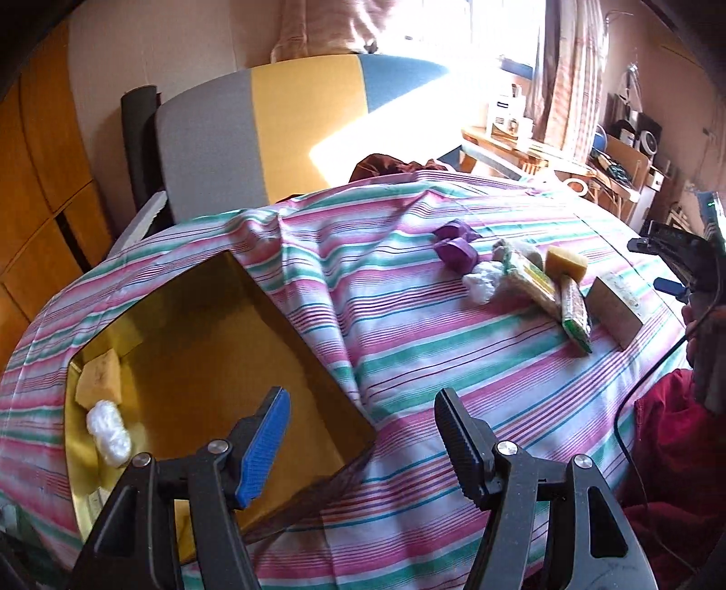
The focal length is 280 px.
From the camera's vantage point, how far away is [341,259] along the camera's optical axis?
346mm

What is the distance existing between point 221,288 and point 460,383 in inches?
11.47

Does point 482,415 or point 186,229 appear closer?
point 482,415

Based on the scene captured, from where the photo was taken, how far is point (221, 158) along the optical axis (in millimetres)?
737

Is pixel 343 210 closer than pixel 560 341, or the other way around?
pixel 560 341

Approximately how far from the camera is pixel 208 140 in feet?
2.263

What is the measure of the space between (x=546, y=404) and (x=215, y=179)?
3.404ft

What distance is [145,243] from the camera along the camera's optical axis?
399mm

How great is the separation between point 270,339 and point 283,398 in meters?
0.172

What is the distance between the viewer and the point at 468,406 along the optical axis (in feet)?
0.704

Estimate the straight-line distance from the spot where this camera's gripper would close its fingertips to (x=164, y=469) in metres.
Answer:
0.093

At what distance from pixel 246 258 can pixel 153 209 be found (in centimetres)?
63.3

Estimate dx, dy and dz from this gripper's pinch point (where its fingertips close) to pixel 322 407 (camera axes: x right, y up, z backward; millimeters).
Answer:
(-32, -40, -92)

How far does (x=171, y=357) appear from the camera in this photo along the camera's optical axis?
25.9cm

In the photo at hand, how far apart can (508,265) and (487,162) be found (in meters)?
0.764

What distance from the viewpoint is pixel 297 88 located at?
2.178 feet

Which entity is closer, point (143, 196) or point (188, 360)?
point (188, 360)

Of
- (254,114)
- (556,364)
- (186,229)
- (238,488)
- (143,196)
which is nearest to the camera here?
(238,488)

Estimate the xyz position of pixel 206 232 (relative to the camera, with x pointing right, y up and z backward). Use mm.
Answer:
(-277, 154, -428)

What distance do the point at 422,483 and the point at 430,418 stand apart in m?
0.054

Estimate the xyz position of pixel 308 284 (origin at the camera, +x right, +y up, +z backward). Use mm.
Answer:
(-58, 37, -303)

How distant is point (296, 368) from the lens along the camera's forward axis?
248 millimetres

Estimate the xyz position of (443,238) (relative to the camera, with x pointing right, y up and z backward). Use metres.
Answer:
(0.117, 0.113, -0.375)

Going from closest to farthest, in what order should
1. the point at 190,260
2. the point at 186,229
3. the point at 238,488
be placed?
the point at 238,488, the point at 190,260, the point at 186,229

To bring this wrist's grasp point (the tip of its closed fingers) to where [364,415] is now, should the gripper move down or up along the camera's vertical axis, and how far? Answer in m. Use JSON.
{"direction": "down", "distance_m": 0.025}

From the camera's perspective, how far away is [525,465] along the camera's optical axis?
0.062m

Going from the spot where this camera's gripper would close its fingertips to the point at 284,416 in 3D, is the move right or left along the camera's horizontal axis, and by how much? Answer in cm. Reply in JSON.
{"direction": "left", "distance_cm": 3.1}
